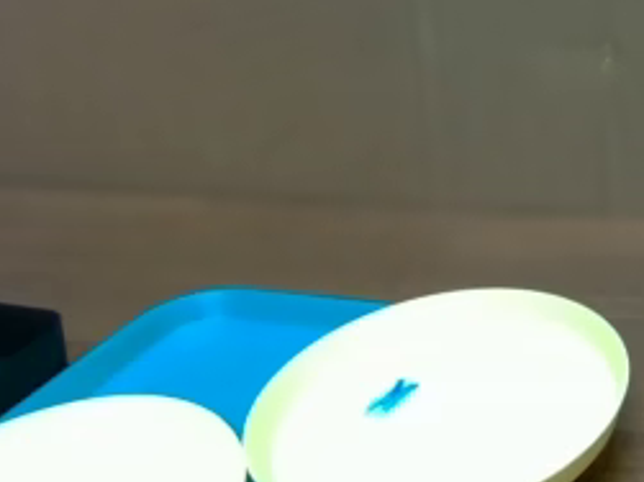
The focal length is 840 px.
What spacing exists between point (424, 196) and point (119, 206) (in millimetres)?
308

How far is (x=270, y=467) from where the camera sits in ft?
1.266

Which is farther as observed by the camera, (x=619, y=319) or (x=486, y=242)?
(x=486, y=242)

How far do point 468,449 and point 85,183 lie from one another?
64.7cm

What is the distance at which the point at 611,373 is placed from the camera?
0.370m

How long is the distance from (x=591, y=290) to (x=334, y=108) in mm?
297

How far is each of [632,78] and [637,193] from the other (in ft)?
0.293

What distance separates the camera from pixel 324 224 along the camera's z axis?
70.5 centimetres

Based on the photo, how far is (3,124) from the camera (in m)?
0.959

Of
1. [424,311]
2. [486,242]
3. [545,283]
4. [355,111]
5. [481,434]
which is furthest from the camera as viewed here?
[355,111]

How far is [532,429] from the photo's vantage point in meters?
0.379

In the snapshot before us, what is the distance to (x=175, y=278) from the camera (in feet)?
2.140

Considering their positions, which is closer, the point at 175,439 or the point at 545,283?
the point at 175,439

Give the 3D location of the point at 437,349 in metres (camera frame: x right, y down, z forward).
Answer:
(0.064, 0.060, 0.451)

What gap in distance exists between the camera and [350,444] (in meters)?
0.404

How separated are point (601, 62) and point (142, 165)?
0.478 m

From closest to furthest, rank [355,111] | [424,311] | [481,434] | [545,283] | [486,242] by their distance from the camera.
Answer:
[481,434]
[424,311]
[545,283]
[486,242]
[355,111]

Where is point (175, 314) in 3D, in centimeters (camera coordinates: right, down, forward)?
(-9.1, 4.8, 56.7)

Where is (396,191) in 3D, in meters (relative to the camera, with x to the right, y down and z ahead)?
(0.067, -0.043, 0.720)

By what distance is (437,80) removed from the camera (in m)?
0.655

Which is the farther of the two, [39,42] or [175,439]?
[39,42]

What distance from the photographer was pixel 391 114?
2.268 feet
